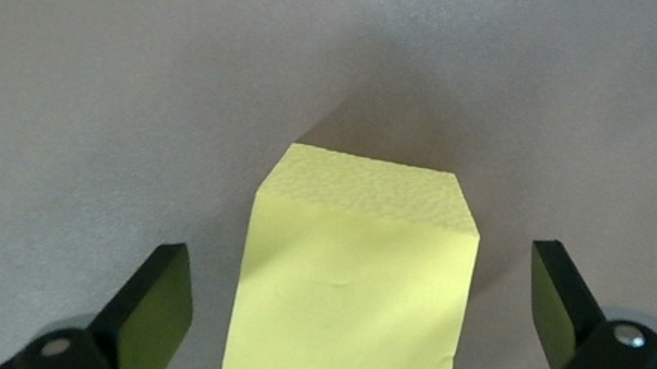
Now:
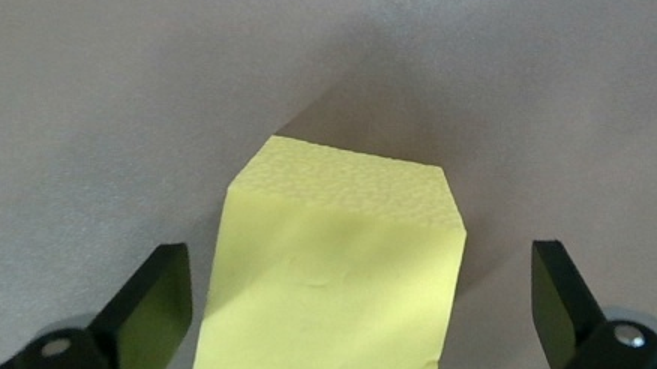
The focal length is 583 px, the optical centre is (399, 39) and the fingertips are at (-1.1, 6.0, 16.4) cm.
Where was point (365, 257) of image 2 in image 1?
[384, 259]
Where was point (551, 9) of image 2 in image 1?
[559, 22]
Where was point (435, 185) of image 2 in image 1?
[449, 190]
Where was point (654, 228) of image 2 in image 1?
out of view
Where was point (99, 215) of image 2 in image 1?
[129, 218]
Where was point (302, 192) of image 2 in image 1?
[324, 197]
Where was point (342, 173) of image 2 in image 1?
[361, 179]
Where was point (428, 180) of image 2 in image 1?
[442, 186]
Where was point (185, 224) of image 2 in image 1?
[209, 227]
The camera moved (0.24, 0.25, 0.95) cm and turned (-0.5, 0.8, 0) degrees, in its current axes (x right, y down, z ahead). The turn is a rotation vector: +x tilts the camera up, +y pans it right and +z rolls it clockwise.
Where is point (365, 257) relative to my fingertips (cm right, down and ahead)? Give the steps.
In image 1: (384, 259)
Lens distortion: small
Without the rotation = (384, 259) rotated by (0.5, -0.8, 0) degrees = (376, 253)
Parallax in x = 376 - 365 = 11 px
Pixels from centre = 376 - 399 = -23 px
Depth = (focal length * move right - pixels from centre * move ahead) / parallax = (583 * 0.24 - (-23) * 0.95) / 11 = (139.92 - (-21.85)) / 11 = 161.77 / 11 = 14.7 cm
Right of the camera = (x - centre x) * depth / focal length = (365 - 399) * 14.7 / 583 = -0.9 cm
Down from the camera = (y - centre y) * depth / focal length = (257 - 39) * 14.7 / 583 = 5.5 cm
From the fingertips = (right, down, depth) - fingertips = (-0.9, 5.5, 14.7) - (-1.1, 6.0, 16.4) = (0.2, -0.5, -1.7) cm
Would the fingertips close on that exact spot? yes
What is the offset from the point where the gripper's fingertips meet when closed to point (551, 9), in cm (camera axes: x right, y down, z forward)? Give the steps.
In image 1: (559, 22)
Lens distortion: small
Without the rotation = (559, 22) rotated by (0.5, -0.8, 0) degrees = (550, 17)
Parallax in y = 17 - 9 = 8 px, too small to triangulate
Depth: about 20.1 cm
Right of the camera = (x - centre x) * depth / focal length = (551 - 399) * 20.1 / 583 = 5.2 cm
Down from the camera = (y - centre y) * depth / focal length = (9 - 39) * 20.1 / 583 = -1.0 cm
From the fingertips = (right, down, depth) - fingertips = (5.2, -1.0, 20.1) - (-1.1, 6.0, 16.4) = (6.3, -7.0, 3.7) cm
Would the fingertips close on that exact spot? no
